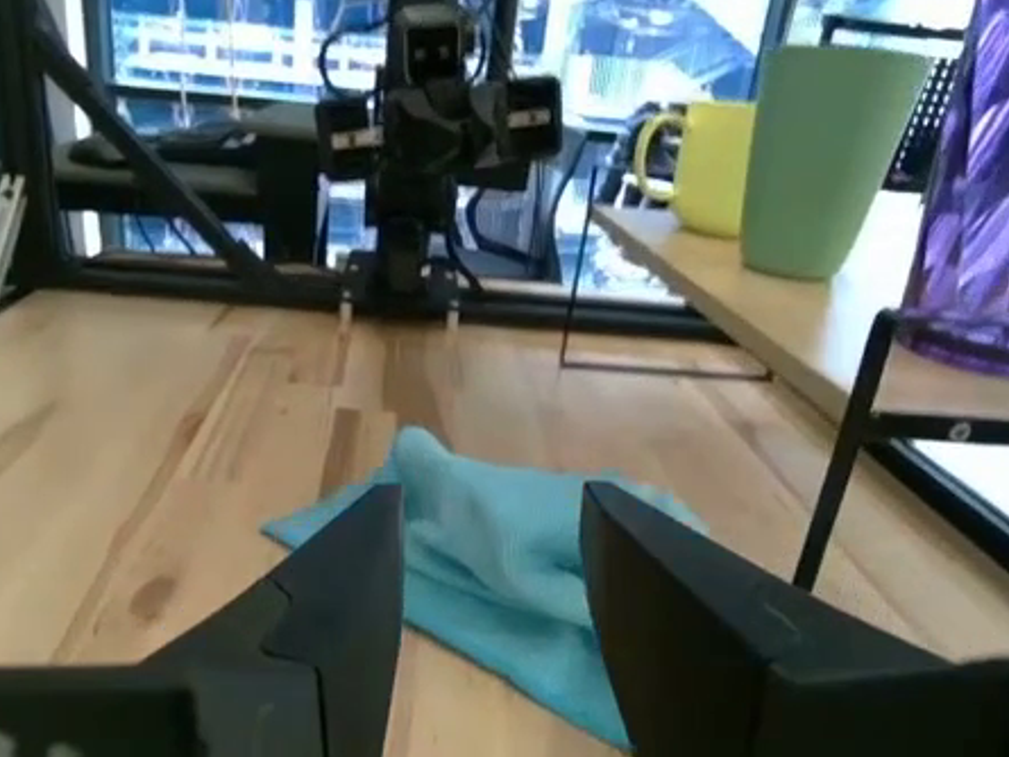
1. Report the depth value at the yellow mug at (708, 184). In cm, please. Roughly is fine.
Around 53 centimetres
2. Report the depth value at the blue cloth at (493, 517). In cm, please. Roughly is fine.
Around 33 centimetres
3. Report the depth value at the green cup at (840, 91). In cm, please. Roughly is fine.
Around 38 centimetres
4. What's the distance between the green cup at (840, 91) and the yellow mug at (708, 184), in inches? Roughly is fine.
Around 6 inches
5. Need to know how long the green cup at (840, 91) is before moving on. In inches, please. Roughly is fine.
Around 5 inches
